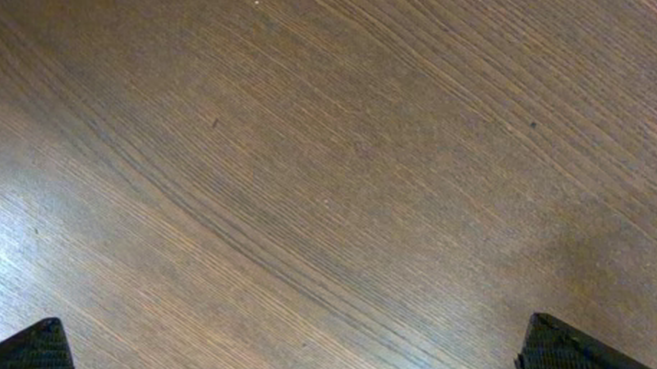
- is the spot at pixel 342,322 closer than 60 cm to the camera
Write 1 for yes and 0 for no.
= 1
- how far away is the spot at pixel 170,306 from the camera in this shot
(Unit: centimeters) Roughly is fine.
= 32
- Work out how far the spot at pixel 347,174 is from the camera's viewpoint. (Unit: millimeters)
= 303
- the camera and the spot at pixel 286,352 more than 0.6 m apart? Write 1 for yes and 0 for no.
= 0
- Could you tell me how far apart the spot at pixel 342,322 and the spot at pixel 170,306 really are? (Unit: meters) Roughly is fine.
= 0.12
